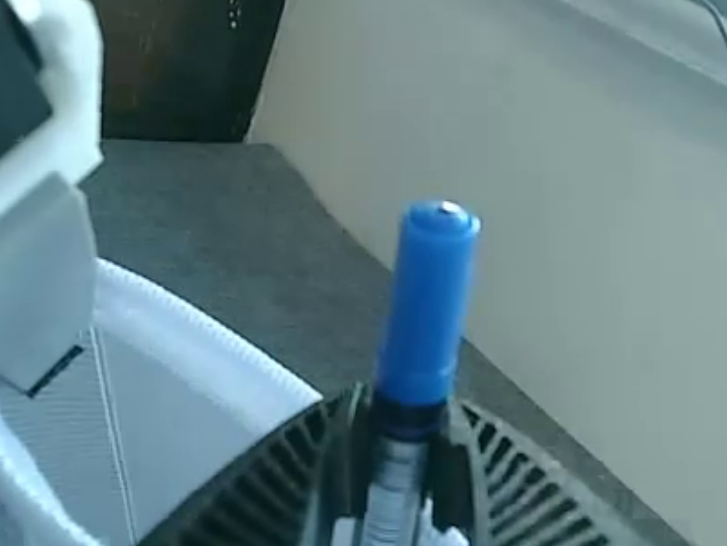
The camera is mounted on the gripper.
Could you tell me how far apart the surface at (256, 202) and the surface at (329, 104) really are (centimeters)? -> ~10 cm
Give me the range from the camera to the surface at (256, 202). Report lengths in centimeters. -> ~67 cm
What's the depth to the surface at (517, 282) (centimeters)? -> ~55 cm
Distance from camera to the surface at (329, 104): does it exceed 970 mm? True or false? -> false
